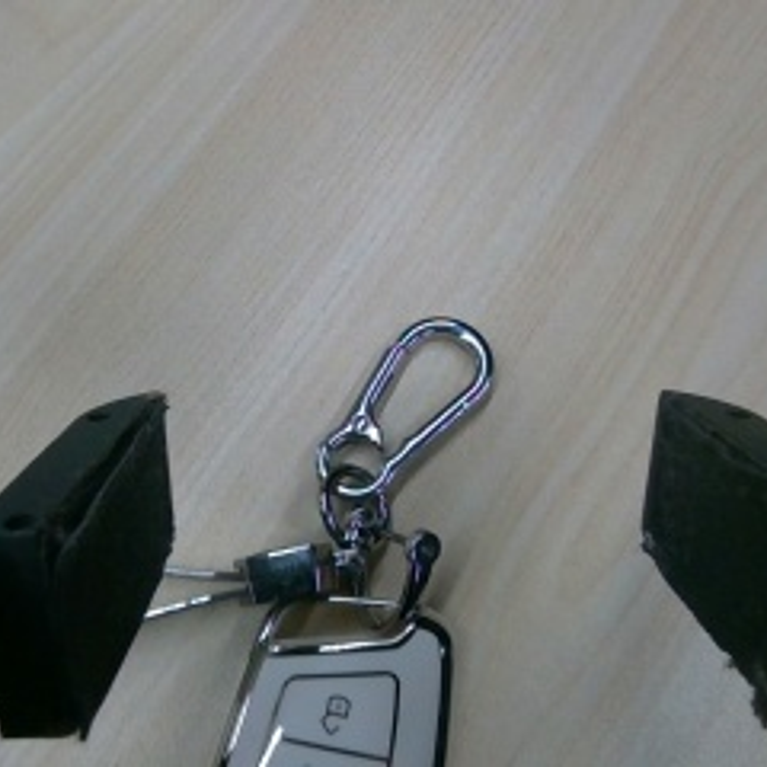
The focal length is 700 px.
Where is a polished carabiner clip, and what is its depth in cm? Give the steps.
Pixel: (356, 433)
Opposite edges: (324, 492), (475, 331)
Span in the image = √((475 − 324)² + (492 − 331)²) = 221 px
Actual span ≈ 4.7 cm
Distance from the camera = focal length × actual span / span in the image = 700 × 4.7 / 221 = 14.9 cm
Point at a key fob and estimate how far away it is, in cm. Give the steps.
Pixel: (343, 698)
Opposite edges: (244, 685), (449, 685)
Span in the image = 449 − 244 = 205 px
Actual span ≈ 3.6 cm
Distance from the camera = focal length × actual span / span in the image = 700 × 3.6 / 205 = 12.3 cm
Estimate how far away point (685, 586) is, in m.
0.086
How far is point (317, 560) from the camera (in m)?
0.126
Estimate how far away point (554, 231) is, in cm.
15.8
